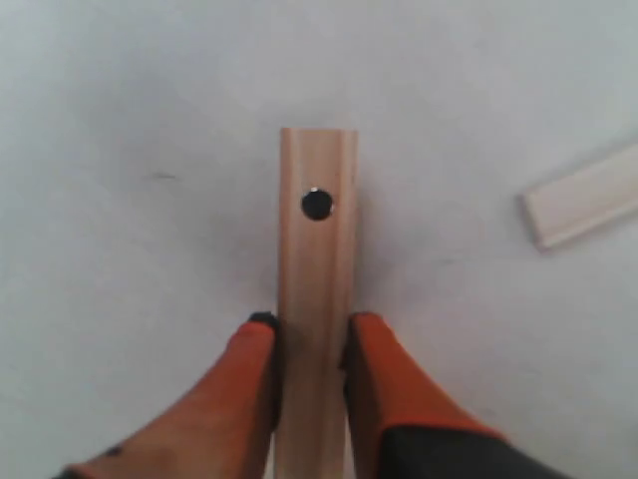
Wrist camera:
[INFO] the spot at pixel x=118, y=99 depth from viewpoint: 13.5 cm
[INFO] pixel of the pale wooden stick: x=316, y=248
